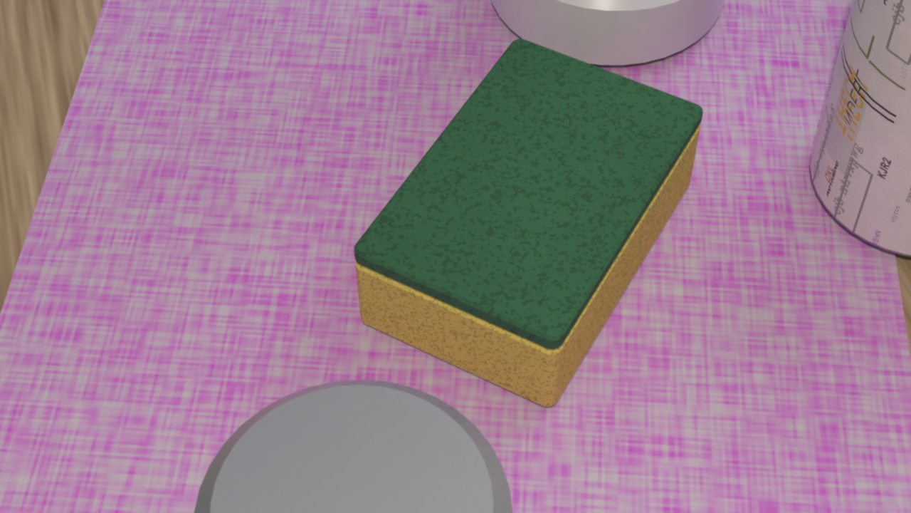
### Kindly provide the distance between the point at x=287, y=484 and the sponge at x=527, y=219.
~0.173 m

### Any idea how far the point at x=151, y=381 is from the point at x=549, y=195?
~0.140 m

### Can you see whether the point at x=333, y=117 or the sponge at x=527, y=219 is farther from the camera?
the point at x=333, y=117

